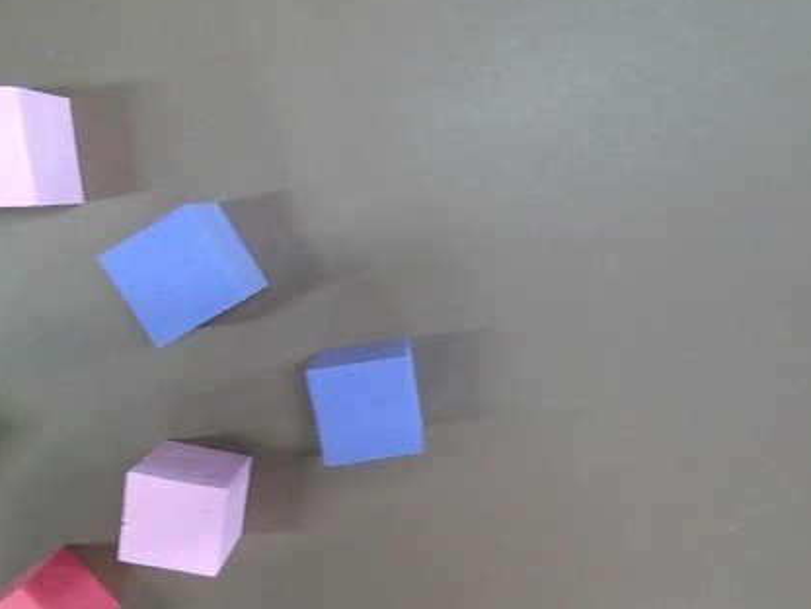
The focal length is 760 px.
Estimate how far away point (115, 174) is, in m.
0.464
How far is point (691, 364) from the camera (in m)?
0.509
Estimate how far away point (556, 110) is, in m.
0.464
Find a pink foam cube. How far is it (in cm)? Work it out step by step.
Pixel: (184, 510)
Opposite edges: (173, 568), (194, 445)
Size in the image = sqrt((194 - 173)^2 + (568 - 445)^2) = 125 px
True size ≈ 8.1 cm
Distance = focal length * true size / size in the image = 760 * 8.1 / 125 = 49.2 cm
